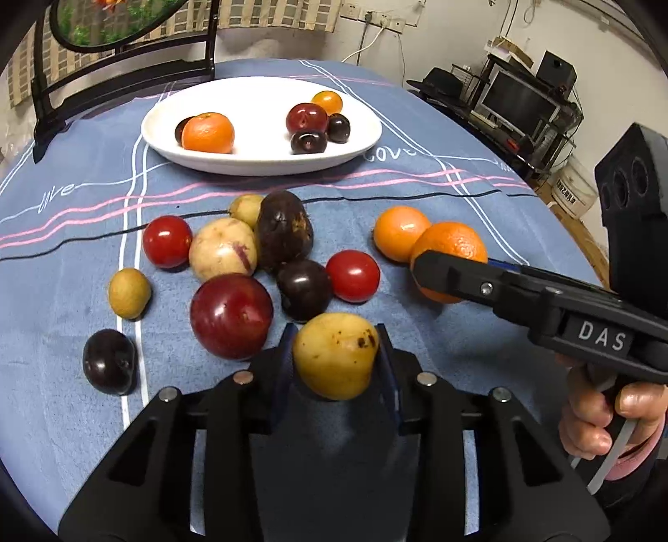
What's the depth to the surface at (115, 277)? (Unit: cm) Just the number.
9.9
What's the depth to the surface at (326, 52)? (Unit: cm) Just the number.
84.5
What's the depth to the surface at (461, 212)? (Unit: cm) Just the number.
22.4
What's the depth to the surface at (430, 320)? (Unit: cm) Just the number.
14.7
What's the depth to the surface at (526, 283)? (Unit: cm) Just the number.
7.4
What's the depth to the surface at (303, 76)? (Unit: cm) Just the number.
38.2
